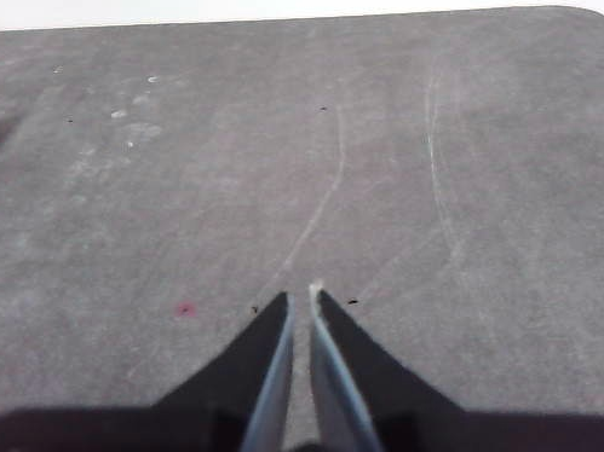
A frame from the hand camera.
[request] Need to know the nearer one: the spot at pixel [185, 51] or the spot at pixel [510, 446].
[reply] the spot at pixel [510, 446]
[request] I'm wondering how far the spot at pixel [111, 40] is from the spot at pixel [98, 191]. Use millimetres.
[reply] 356 mm
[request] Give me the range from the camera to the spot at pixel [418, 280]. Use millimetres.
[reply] 306 mm
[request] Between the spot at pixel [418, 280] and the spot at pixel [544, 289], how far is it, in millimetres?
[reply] 66 mm
